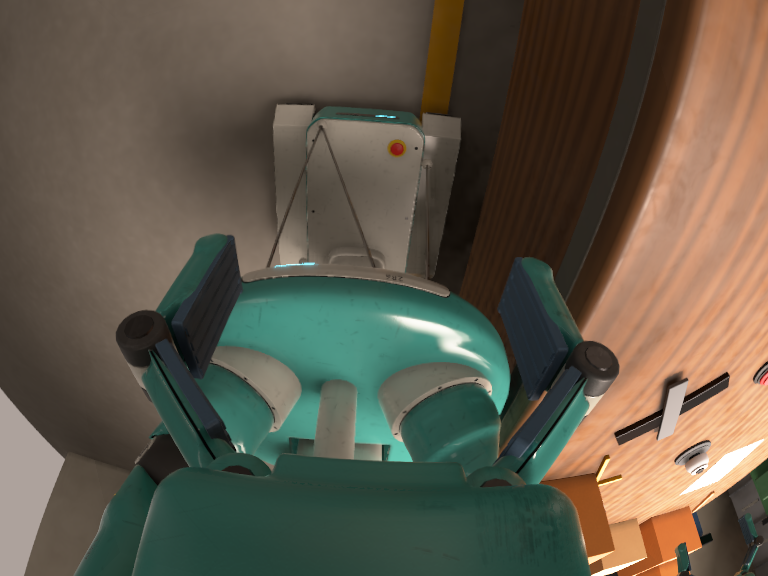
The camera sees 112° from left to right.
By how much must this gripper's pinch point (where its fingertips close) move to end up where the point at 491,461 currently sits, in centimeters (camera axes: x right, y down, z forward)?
(12.8, 20.7, 27.5)

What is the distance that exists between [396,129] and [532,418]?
92.1cm

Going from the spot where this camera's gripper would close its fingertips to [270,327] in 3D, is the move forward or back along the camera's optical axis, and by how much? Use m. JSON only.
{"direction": "forward", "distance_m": 0.331}

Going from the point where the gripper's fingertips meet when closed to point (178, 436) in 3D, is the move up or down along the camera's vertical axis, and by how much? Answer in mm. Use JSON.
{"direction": "down", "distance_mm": 39}

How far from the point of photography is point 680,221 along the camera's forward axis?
0.340 metres

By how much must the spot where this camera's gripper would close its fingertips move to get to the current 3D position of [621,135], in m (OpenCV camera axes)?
(0.264, -0.162, 0.216)

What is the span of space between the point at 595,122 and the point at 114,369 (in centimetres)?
248.5

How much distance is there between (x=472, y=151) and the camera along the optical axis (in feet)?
3.771

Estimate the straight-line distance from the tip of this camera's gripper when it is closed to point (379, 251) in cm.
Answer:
99.9

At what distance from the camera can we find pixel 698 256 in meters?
0.368

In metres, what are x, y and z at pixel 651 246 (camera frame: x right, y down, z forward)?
(0.297, -0.046, 0.363)

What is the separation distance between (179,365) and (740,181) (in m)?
0.521

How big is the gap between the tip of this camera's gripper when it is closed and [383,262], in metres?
0.983

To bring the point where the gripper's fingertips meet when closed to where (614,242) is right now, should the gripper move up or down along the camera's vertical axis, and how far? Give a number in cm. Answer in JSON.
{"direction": "up", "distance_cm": 4.4}

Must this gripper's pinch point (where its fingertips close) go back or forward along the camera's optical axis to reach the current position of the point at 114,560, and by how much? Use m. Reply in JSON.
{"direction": "forward", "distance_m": 0.082}

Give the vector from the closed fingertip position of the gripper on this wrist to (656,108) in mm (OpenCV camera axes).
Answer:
(268, -169, 151)

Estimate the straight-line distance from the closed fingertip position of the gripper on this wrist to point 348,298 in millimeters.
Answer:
322

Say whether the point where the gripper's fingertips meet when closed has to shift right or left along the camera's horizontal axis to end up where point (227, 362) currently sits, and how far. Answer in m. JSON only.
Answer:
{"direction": "left", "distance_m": 0.195}

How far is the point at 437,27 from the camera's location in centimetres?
90.5

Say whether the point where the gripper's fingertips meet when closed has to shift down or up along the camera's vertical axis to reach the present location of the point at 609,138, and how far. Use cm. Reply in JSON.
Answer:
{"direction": "up", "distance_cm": 16.6}
